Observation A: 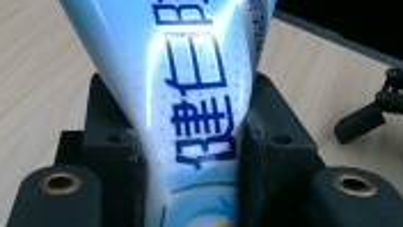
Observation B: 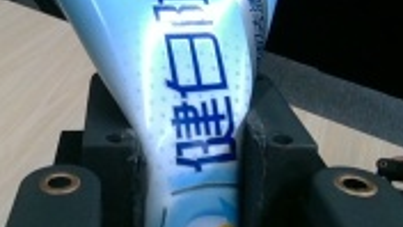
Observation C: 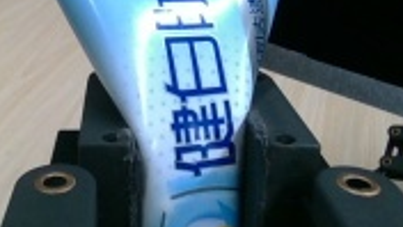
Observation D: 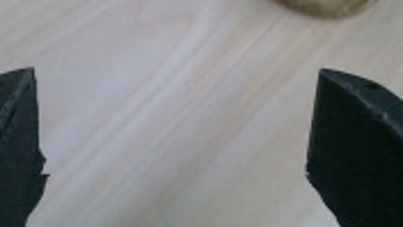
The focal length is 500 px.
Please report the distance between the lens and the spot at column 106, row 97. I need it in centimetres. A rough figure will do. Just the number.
19
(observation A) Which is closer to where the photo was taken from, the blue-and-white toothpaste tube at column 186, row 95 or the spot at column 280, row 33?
blue-and-white toothpaste tube at column 186, row 95
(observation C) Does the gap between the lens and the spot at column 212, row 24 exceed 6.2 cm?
Yes
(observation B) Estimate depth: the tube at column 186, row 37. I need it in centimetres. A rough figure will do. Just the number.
9
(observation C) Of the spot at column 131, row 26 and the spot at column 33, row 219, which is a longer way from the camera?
spot at column 131, row 26
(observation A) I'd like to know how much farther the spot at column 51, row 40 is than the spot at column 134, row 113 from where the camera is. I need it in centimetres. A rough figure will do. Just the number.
36
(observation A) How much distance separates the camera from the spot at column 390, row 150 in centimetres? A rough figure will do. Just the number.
45
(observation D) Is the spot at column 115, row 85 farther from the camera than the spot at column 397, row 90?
No
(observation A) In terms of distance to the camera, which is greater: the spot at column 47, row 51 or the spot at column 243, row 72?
spot at column 47, row 51
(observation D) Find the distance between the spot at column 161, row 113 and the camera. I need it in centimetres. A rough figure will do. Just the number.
19
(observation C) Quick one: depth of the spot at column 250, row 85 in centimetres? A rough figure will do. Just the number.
9
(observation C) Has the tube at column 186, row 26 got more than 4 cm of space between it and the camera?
Yes
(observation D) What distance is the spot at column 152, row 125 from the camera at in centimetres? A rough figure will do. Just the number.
19
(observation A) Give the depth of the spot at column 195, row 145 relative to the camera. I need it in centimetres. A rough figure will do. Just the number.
8
